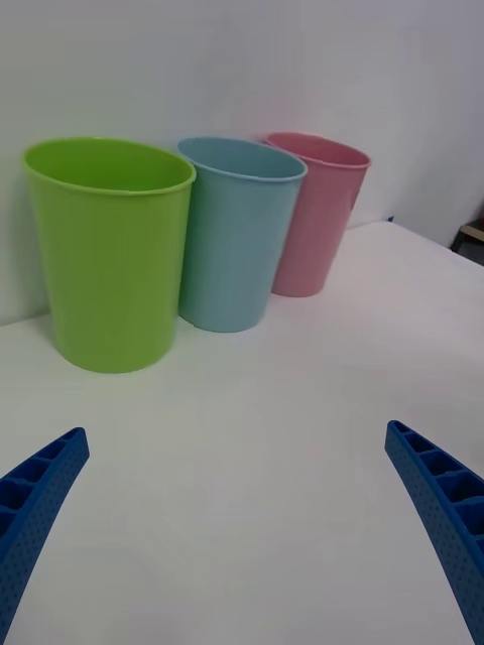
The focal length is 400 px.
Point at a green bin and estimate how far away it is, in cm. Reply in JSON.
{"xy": [111, 236], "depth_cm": 35.8}
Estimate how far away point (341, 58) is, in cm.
63.2
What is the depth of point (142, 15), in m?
0.416
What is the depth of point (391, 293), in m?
0.734
